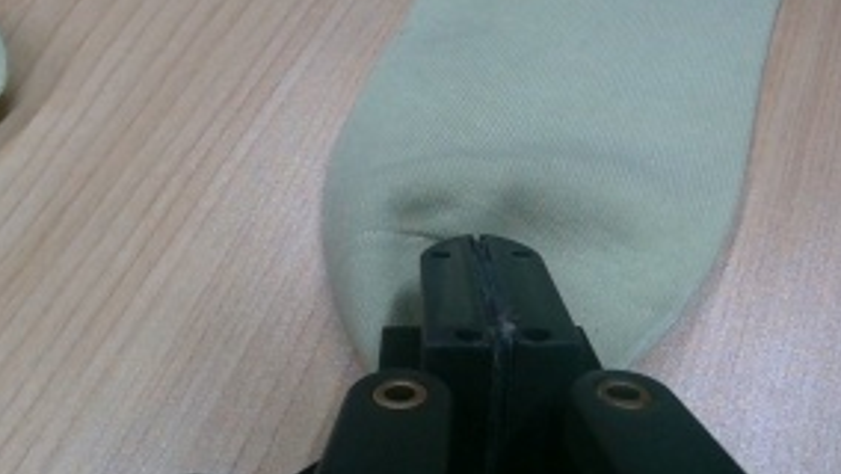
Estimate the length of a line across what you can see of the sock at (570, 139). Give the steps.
Actual size ≈ 8.1 cm
Endpoints: (342, 137), (748, 142)
Size in pixels = √((748 − 342)² + (142 − 137)²) = 406 px
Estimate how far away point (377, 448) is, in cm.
6.2
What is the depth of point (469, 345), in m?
0.075
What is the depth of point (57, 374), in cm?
11.5
